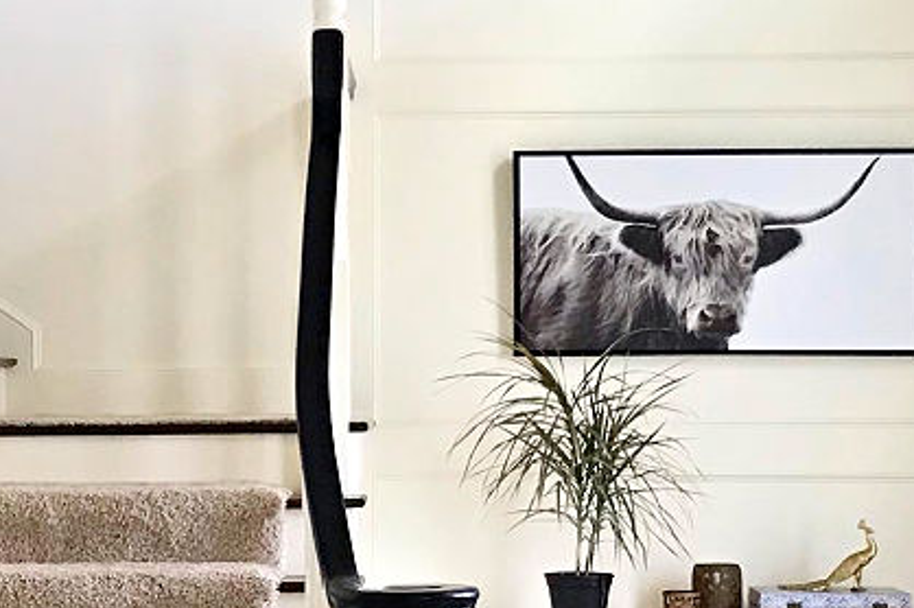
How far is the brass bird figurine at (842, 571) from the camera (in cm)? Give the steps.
Endpoints: (802, 589), (869, 523)
True size ≈ 23.5 cm
Size in pixels = sqrt((869 - 802)^2 + (589 - 523)^2) = 94 px
Focal length ≈ 2030 px
Depth = focal length * true size / size in pixels = 2030 * 23.5 / 94 = 507.5 cm
